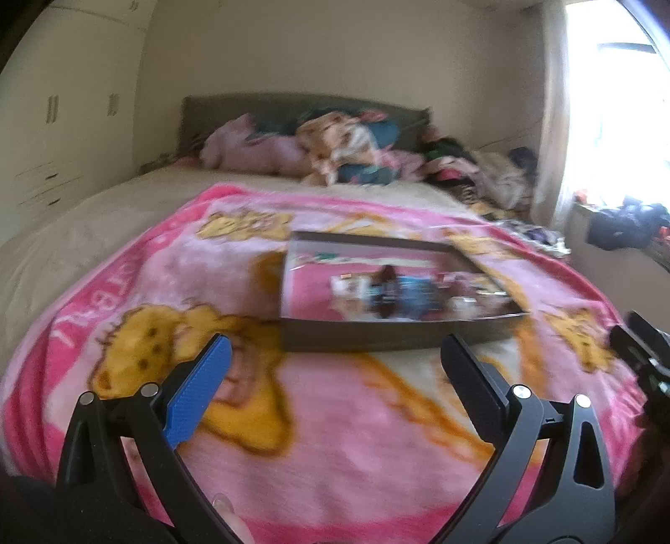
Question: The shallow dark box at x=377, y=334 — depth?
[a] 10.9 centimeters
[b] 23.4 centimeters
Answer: [b]

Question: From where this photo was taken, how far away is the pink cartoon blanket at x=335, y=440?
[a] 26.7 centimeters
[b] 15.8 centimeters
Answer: [b]

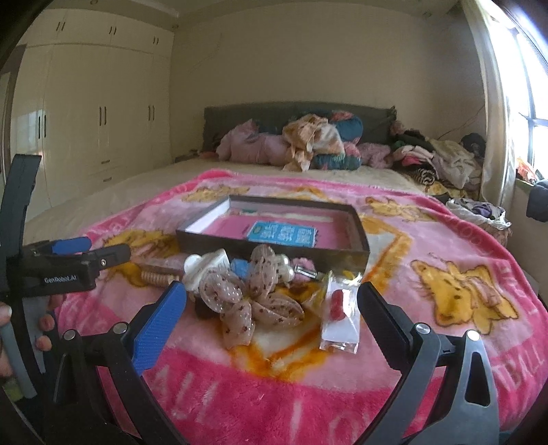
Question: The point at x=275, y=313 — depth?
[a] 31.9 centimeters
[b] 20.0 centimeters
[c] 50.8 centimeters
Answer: [b]

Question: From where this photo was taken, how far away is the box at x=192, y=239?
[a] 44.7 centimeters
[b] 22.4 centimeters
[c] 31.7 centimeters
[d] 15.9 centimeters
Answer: [c]

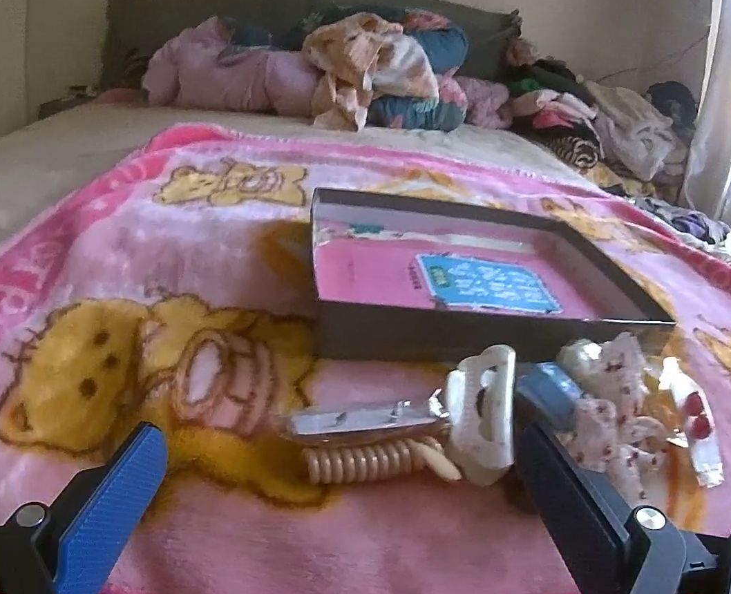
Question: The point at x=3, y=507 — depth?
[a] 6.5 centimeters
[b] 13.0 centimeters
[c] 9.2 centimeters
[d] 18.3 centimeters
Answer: [b]

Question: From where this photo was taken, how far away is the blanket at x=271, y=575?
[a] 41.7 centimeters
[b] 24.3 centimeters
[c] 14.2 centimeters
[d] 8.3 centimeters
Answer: [c]

